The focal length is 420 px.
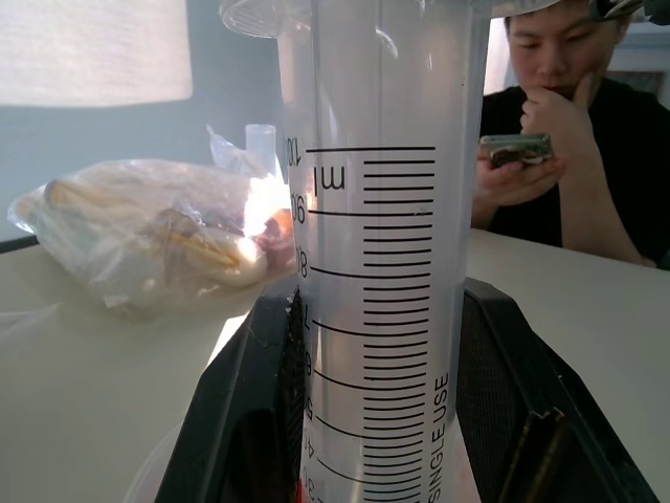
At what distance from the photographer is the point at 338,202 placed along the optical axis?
73 millimetres

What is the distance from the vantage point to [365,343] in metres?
0.079

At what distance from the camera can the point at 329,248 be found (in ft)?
0.252

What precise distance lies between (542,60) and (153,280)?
641mm

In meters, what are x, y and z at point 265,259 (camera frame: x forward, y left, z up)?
(0.431, 0.071, -0.003)

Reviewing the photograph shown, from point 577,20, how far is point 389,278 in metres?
0.699

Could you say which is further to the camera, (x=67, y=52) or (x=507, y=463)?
(x=67, y=52)

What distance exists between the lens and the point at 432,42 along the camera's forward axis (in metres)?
0.067

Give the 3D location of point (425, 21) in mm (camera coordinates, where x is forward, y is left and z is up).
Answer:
(65, -15, 37)

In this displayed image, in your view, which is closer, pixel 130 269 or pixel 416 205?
pixel 416 205

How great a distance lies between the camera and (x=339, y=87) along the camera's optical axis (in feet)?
0.225

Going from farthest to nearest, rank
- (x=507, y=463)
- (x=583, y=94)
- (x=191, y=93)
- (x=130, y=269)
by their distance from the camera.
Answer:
(x=191, y=93), (x=583, y=94), (x=130, y=269), (x=507, y=463)

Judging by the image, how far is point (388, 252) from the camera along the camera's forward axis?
73mm

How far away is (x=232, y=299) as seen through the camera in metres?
0.405

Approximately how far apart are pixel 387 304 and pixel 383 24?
4.7 centimetres

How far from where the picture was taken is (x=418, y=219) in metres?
0.072

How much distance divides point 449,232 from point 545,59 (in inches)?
27.56
